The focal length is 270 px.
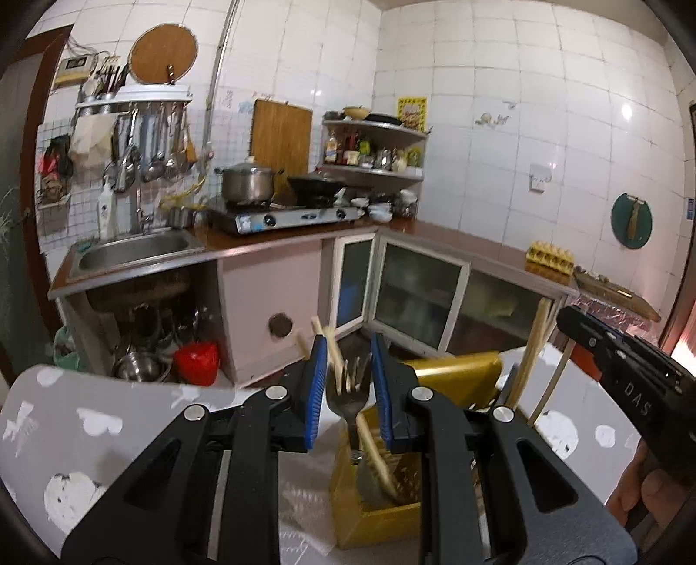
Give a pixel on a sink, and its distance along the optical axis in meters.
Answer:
[135, 251], 0.741 meters

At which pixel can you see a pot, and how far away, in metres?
[247,183], 1.017 metres

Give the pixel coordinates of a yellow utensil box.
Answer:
(373, 509)

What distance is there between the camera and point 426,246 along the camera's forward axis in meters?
1.313

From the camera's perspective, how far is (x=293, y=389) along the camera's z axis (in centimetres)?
8.4

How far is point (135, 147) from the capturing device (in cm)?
74.3

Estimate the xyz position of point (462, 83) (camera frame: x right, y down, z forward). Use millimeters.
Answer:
(805, -1359, 1395)

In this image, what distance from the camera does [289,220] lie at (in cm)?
109.7

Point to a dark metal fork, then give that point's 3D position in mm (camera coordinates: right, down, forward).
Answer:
(348, 399), at (0, 55, 112)

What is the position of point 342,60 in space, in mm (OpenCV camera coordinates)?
(-36, -1610, 1519)

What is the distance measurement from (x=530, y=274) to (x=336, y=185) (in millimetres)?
1037

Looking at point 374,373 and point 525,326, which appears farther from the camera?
point 525,326

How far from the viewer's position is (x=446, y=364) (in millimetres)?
176

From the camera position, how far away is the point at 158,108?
81.1 centimetres

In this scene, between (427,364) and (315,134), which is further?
(315,134)

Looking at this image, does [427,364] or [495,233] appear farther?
[495,233]

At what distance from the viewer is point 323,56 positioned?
1.399 meters

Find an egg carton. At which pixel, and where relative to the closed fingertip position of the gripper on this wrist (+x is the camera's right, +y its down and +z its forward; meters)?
(550,258), offset (1.075, -0.133, 0.995)

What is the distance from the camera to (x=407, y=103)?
1718 millimetres

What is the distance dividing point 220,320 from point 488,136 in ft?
6.066

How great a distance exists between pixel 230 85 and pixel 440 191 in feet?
4.959

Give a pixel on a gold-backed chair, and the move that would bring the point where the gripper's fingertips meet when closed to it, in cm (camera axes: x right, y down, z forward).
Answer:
(452, 374), offset (7.4, 3.4, 4.1)

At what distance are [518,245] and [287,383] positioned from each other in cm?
179.8
